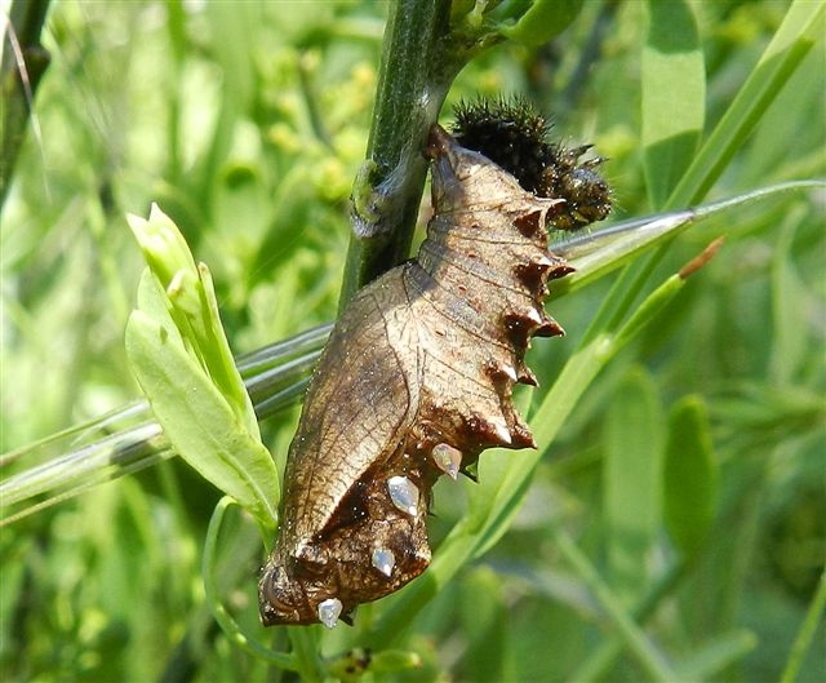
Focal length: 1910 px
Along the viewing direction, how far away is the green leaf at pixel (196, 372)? 0.094 m
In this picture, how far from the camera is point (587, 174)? 0.123 m
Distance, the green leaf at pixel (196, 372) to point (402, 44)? 0.021 m
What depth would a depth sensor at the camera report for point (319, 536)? 0.104 m
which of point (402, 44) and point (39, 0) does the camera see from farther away point (39, 0)
